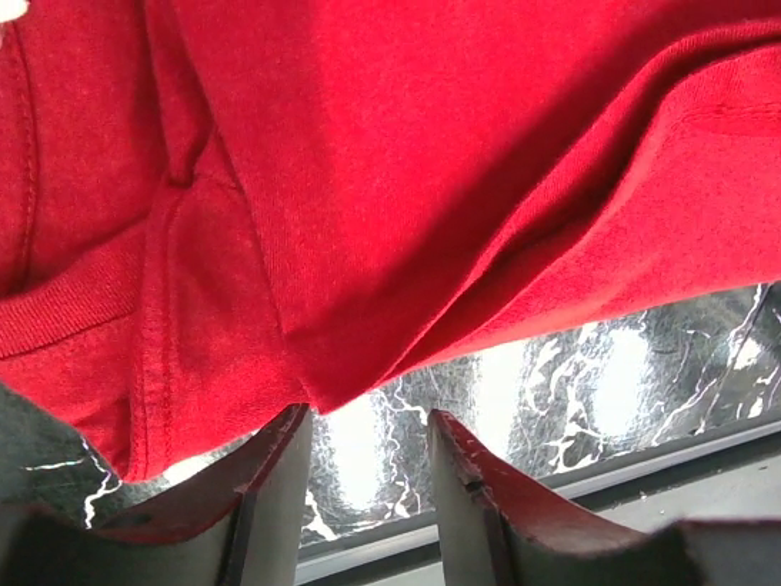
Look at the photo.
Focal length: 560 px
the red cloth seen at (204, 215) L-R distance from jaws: left by 3.6 centimeters
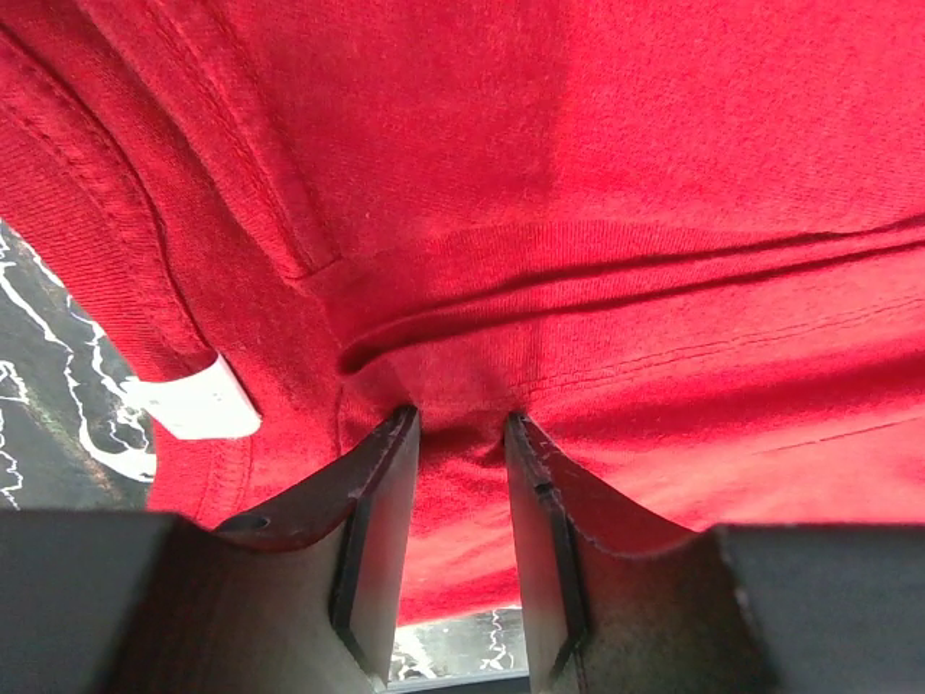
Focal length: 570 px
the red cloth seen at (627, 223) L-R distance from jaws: right by 3.5 centimeters
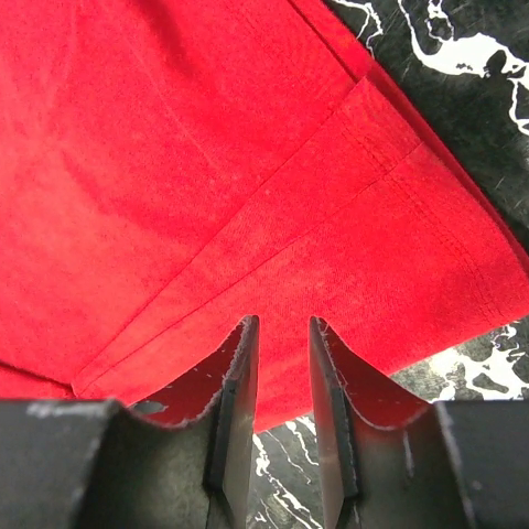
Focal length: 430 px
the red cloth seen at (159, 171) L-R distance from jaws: left by 7.5 centimeters
